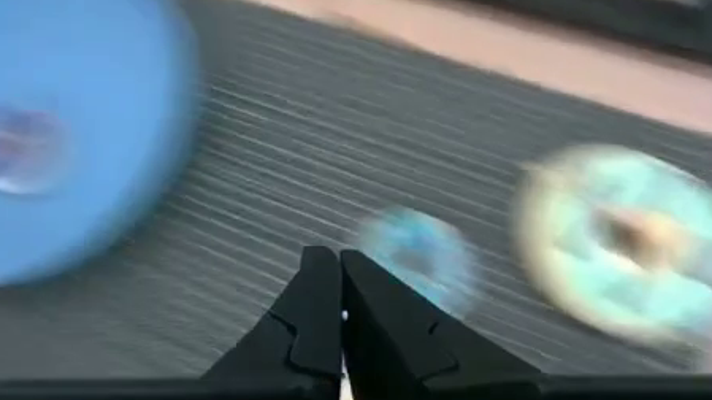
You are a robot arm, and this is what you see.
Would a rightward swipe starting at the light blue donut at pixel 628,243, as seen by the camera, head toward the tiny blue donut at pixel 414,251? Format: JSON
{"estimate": "no"}
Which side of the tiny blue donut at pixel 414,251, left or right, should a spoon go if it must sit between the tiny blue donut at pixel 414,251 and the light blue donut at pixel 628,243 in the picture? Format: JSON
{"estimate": "right"}
